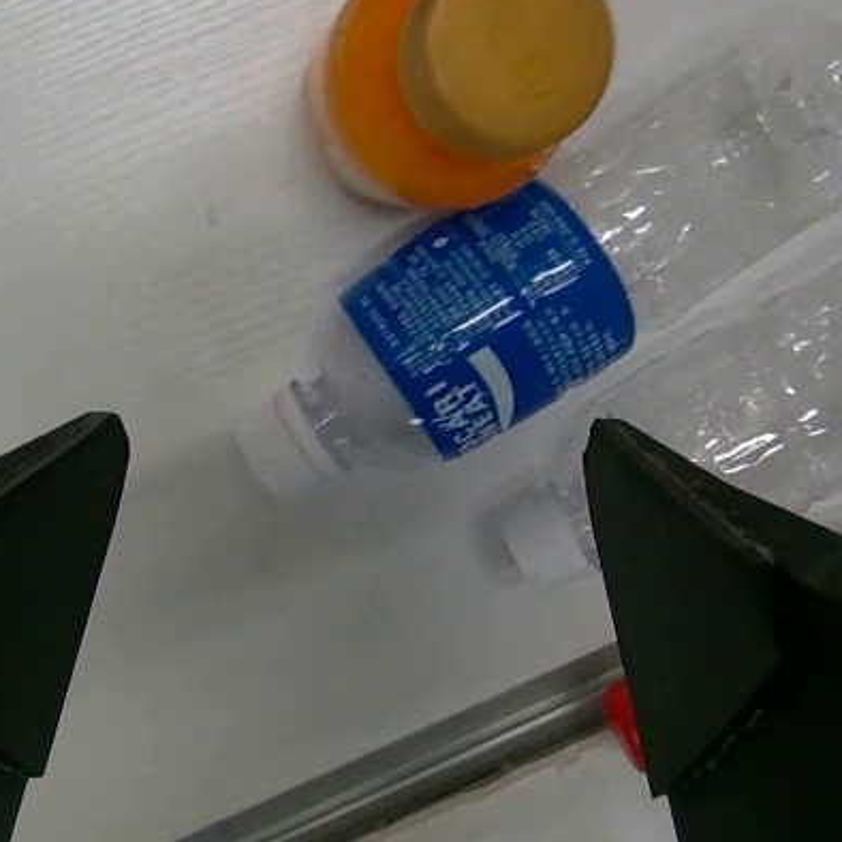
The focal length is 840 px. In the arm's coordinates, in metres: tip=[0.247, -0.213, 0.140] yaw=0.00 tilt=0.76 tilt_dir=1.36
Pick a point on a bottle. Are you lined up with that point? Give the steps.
Bottle: pixel (466, 56)
Where the gripper would land if it went straight down: (289, 335)
Offset right in the image ≈ 0.024 m
Offset up in the image ≈ 0.068 m
Image right, in the arm's axes = (cos(yaw), sin(yaw)) = (cos(0.00), sin(0.00)) = (1.000, 0.000)
Image up, in the arm's axes = (-sin(yaw), cos(yaw)) = (0.000, 1.000)
Move = offset right · image right + offset up · image up = 0.024 · (1.000, 0.000) + 0.068 · (0.000, 1.000) = (0.024, 0.068) m
Target = tip + move = (0.247, -0.213) + (0.024, 0.068) = (0.271, -0.145) m
Distance to move = √(0.024² + 0.068²) = 0.072 m
Lined up (within 0.02 m)? 0.072 ≥ 0.02, so no
